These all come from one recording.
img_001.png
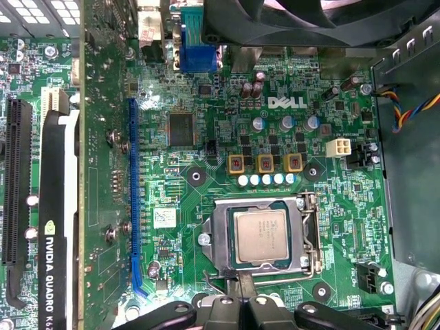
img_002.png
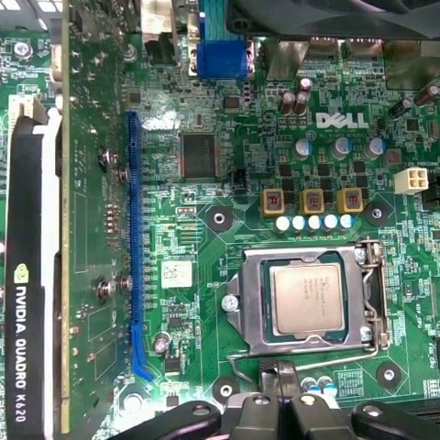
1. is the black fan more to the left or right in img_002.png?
Right
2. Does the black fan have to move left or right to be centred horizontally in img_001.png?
Left
